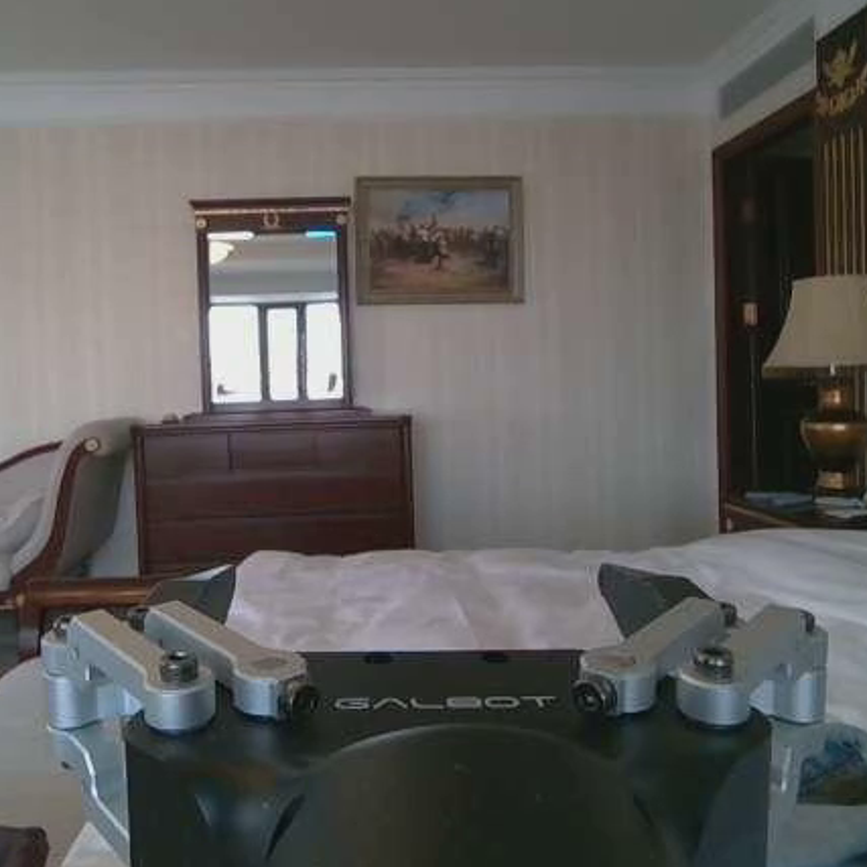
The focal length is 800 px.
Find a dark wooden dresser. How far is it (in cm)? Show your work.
Position in the image: (232, 488)
Edges: (137, 497), (411, 482)
Apparent size = sqrt((411 - 137)^2 + (497 - 482)^2) = 274 px
Real size ≈ 114.5 cm
Depth = focal length * real size / apparent size = 800 * 114.5 / 274 = 334.3 cm
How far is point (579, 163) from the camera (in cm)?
389.2
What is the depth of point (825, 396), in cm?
266.1
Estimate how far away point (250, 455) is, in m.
3.355
